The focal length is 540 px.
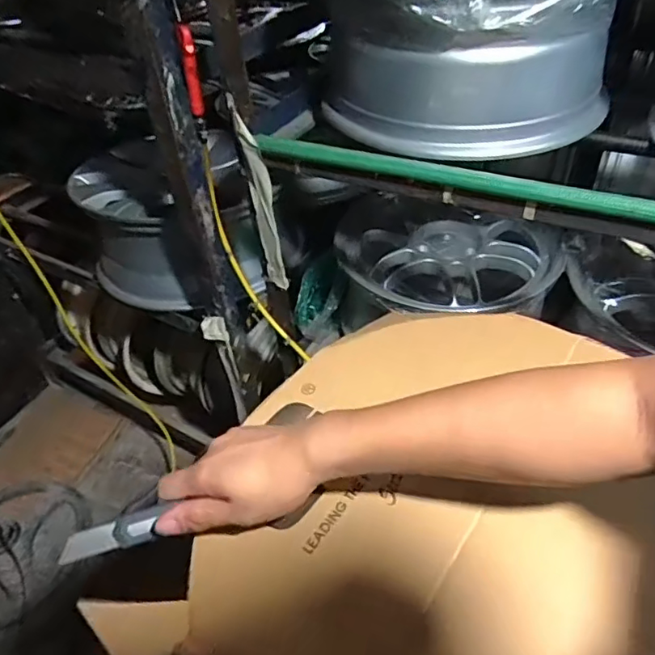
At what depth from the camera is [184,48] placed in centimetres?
77.9

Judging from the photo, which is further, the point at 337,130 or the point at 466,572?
the point at 337,130

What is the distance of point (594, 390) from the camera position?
36.3cm

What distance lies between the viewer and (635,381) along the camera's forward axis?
13.83 inches

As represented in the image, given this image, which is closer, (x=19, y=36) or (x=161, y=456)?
(x=19, y=36)

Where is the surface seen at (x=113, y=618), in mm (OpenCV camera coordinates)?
(-142, 194, 382)

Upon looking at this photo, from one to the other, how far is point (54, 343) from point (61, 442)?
395 millimetres

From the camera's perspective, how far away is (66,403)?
2168 millimetres

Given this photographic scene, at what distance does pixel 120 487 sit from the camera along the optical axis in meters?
1.837

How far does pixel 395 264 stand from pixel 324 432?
721 millimetres

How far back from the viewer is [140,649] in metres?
0.373

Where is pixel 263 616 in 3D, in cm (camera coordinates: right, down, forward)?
(-4.5, 20.3, 39.8)

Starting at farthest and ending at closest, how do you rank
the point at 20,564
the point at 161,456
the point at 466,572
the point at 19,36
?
the point at 161,456 > the point at 20,564 > the point at 19,36 > the point at 466,572

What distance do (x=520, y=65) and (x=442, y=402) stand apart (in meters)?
0.496

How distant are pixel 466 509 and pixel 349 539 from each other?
0.322 ft

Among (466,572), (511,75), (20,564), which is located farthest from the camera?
(20,564)

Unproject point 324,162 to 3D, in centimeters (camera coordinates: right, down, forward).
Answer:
(-0.3, -23.0, 73.4)

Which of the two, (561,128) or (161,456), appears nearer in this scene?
(561,128)

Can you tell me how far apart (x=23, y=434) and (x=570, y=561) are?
2052 mm

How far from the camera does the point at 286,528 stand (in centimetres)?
44.9

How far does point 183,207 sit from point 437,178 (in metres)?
0.477

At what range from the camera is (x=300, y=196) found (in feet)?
4.735

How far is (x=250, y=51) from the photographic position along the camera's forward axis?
1022mm
